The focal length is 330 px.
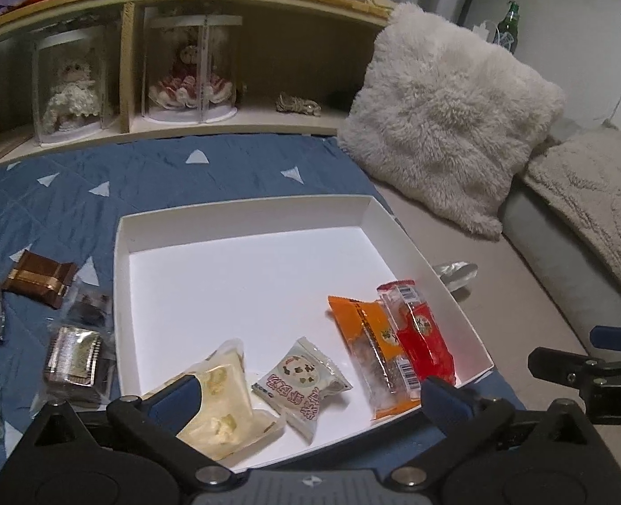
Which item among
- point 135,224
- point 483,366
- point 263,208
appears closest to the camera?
point 483,366

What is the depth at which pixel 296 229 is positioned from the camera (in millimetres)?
426

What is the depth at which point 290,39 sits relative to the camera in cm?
72.9

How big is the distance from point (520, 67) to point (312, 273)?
0.536 m

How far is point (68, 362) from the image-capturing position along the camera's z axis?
20.8 cm

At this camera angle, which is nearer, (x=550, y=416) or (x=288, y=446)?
(x=550, y=416)

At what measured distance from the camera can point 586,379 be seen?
116 mm

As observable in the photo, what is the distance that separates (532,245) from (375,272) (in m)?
0.368

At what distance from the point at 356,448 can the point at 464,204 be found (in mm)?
454

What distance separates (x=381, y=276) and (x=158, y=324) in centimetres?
26.2

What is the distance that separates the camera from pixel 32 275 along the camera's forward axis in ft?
0.873

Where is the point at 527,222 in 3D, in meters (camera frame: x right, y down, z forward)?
(0.416, -0.073, 0.543)

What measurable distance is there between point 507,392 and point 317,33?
880mm

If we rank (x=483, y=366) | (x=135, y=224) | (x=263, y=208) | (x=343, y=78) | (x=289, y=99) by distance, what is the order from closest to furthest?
(x=483, y=366) → (x=135, y=224) → (x=263, y=208) → (x=289, y=99) → (x=343, y=78)

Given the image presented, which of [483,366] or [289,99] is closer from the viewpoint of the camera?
[483,366]

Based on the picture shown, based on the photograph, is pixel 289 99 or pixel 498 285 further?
pixel 289 99

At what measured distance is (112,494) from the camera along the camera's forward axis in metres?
0.042

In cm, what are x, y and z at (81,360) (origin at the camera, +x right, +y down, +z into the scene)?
(-18.9, 8.1, 21.4)

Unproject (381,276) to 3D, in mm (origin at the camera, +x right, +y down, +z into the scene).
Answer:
(88, 29, 404)

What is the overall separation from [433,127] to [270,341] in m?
0.431

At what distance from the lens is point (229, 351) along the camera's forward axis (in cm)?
24.5

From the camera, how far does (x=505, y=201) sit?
0.581m

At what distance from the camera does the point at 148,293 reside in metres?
0.310
